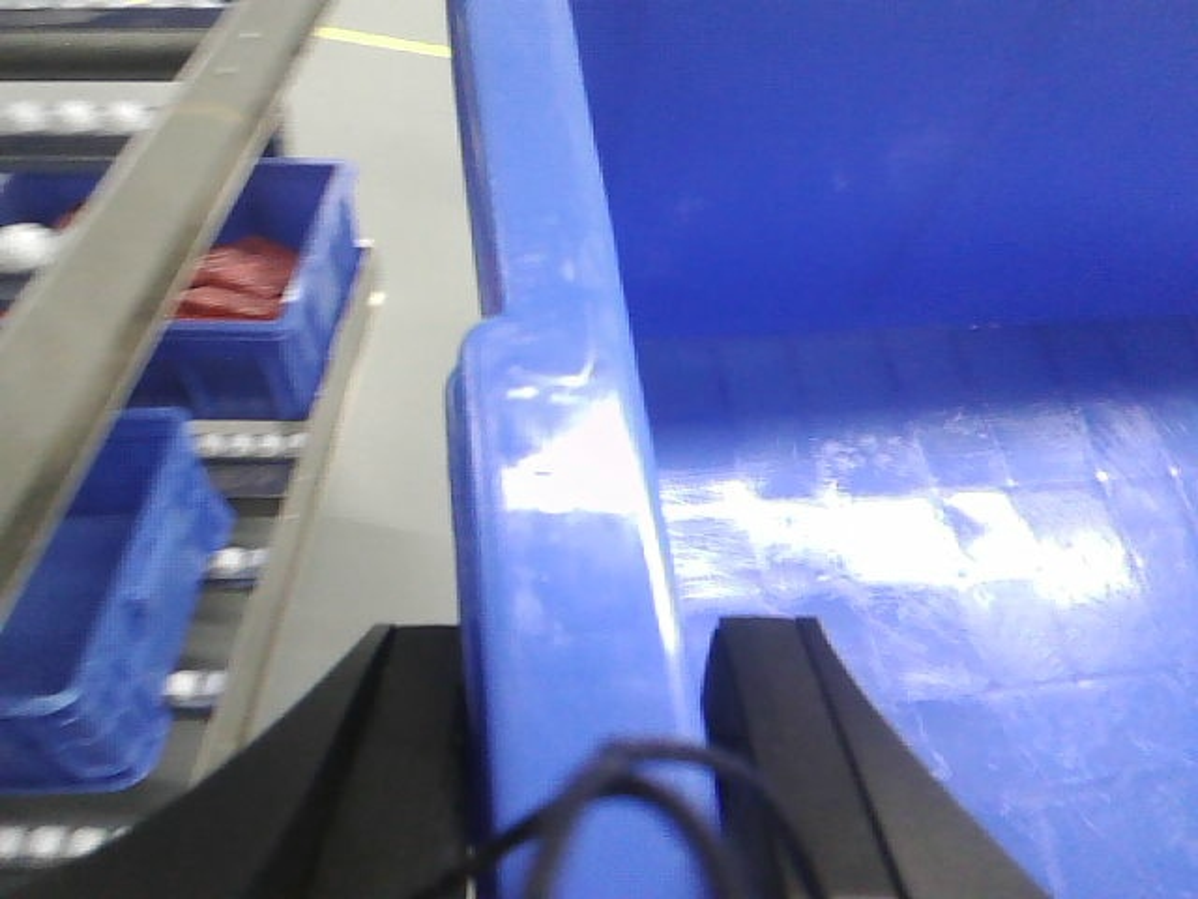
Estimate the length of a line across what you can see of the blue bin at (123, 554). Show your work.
Physical span ≈ 33.9 cm
Edges: (50, 790), (168, 411)
Span in the image = √((168 − 50)² + (790 − 411)²) = 397 px
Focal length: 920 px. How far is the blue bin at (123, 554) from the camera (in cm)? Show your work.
Depth = focal length × physical span / span in the image = 920 × 33.9 / 397 = 78.6 cm
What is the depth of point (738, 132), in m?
0.248
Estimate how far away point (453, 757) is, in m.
0.088
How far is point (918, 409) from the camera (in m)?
0.311
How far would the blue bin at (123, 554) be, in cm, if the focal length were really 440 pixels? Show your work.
Depth = focal length × physical span / span in the image = 440 × 33.9 / 397 = 37.6 cm
